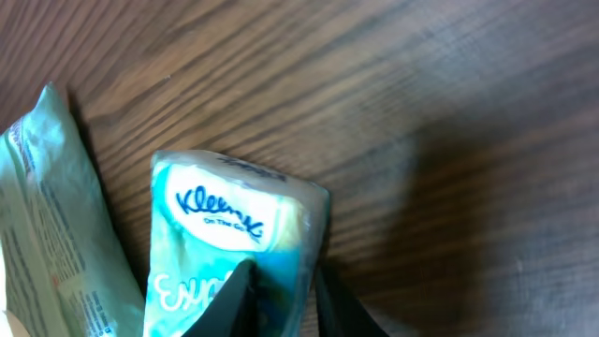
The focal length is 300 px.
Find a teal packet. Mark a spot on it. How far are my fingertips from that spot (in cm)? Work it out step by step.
Where the fingertips would meet: at (296, 278), depth ~ 9.5 cm
Teal packet: at (238, 212), depth ~ 8.5 cm
Forward = object depth - fingertip depth = 8.5 - 9.5 = -1.0 cm
Right of the fingertips ~ -1.6 cm
Down from the fingertips ~ -2.2 cm
Distance = sqrt(forward**2 + right**2 + down**2) = sqrt((-1.0)**2 + (-1.6)**2 + (-2.2)**2) = 2.9 cm
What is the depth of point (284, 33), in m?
0.099
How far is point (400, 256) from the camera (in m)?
0.092
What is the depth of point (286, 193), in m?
0.085
